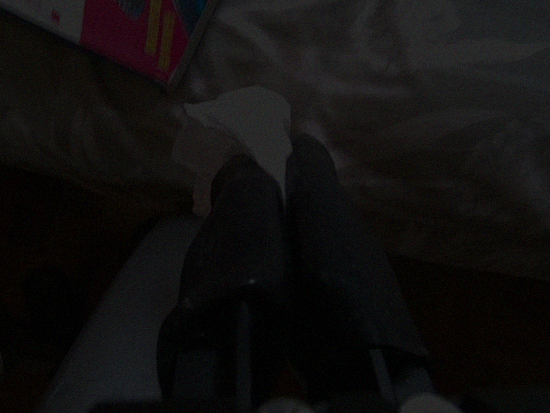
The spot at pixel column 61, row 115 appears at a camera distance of 23.5 cm.
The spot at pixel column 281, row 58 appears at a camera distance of 21.9 cm.
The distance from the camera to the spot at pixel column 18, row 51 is 21.2 cm.
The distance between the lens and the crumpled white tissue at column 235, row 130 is 8.7 cm.
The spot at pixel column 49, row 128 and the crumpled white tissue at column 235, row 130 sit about 21.3 cm from each other.
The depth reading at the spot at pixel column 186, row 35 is 20.4 cm.
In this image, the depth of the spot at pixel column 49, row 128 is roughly 24.3 cm.
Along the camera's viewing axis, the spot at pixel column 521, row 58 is 22.9 cm out.
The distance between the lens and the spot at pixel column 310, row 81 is 22.4 cm.
